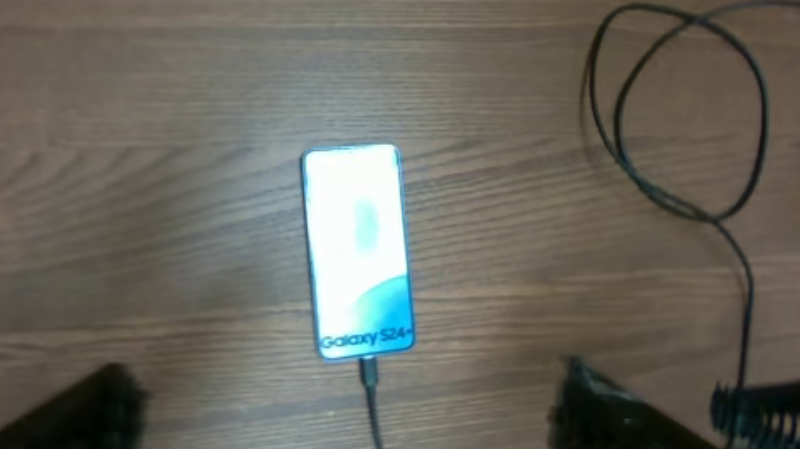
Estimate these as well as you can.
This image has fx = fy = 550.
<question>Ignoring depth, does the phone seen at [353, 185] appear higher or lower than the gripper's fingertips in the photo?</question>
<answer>higher</answer>
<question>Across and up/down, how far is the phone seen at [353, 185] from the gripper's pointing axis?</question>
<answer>right by 0.1 cm, then down by 10.3 cm</answer>
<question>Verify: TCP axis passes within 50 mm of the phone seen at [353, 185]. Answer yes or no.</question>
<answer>no</answer>
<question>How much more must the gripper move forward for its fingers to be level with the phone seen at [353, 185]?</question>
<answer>30.7 cm</answer>
